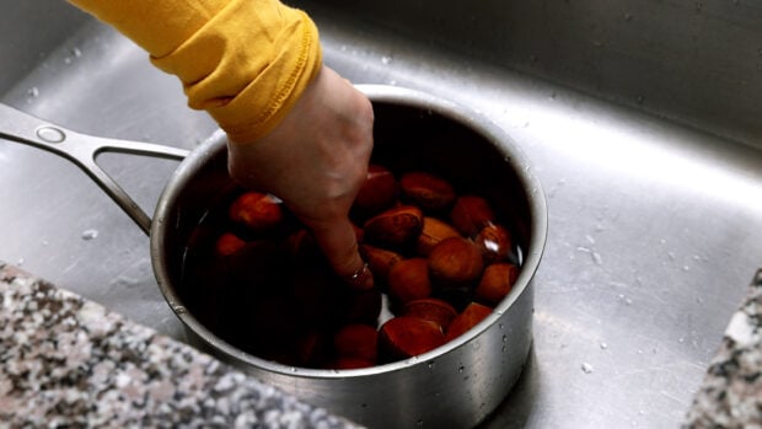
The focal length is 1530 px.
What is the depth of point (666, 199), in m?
0.955
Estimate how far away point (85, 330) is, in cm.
52.6
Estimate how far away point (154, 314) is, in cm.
92.0
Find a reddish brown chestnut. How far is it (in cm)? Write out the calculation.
Pixel: (408, 337)
Opposite edges: (379, 341), (444, 334)
Size in the image = sqrt((444 - 379)^2 + (341 - 334)^2) = 65 px
True size: about 3.3 cm
Depth = focal length * true size / size in the image = 1530 * 3.3 / 65 = 77.7 cm
